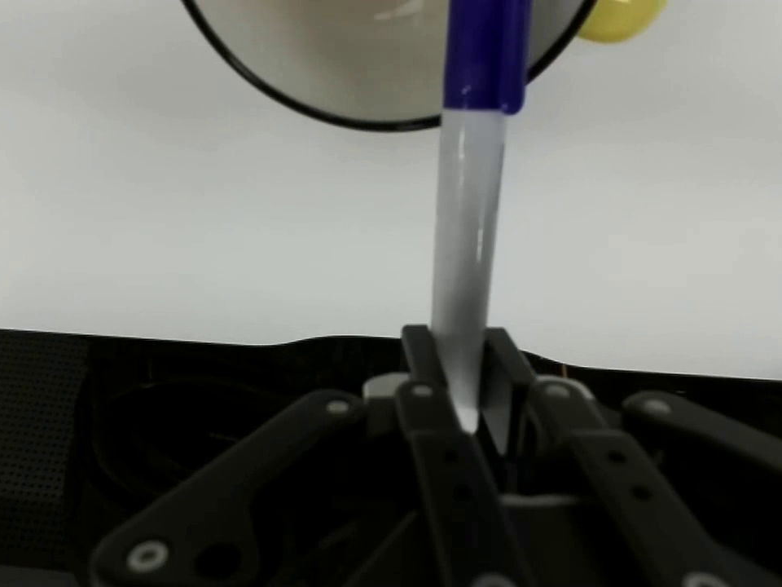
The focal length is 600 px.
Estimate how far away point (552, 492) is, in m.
0.115
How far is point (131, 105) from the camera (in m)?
0.286
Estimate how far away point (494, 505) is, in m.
0.087
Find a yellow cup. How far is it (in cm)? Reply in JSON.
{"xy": [349, 66], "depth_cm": 17.6}
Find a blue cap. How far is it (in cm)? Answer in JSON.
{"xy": [485, 57], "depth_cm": 13.2}
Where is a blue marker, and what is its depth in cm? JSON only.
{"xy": [468, 211], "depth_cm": 14.6}
